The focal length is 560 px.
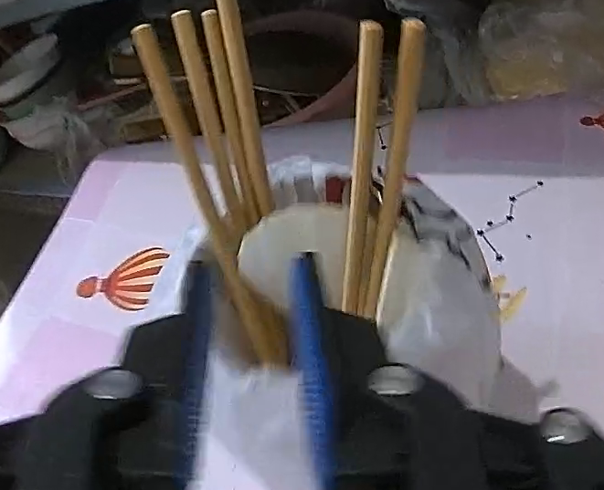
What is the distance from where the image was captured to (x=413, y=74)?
15.4cm

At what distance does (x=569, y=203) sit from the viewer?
37.6 cm

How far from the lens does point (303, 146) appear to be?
1.603 feet

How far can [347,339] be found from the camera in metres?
0.098

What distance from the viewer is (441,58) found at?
563mm

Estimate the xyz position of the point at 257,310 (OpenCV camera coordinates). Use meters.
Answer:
(-0.018, 0.027, 0.228)

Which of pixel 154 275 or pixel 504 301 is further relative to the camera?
pixel 154 275

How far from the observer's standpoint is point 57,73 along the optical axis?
2.547 feet

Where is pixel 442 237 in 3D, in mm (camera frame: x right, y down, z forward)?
(49, -2, 192)

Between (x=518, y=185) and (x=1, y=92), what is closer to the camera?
(x=518, y=185)

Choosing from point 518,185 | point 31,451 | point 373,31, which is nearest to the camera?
point 31,451

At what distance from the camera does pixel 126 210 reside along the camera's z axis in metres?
0.505

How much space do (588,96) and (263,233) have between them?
35.9 cm

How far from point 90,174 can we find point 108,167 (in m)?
0.022

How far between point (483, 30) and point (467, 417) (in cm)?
44.5

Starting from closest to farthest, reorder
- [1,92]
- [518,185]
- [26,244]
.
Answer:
[518,185] → [1,92] → [26,244]

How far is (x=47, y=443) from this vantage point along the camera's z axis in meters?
0.069

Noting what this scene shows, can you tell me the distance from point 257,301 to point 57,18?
3.346 ft

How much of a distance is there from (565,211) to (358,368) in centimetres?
33.7

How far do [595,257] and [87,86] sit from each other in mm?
710

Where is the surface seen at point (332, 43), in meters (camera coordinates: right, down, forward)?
(0.040, -0.246, 0.659)

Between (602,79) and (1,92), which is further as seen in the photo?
(1,92)

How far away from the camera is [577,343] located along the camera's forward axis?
0.314 meters
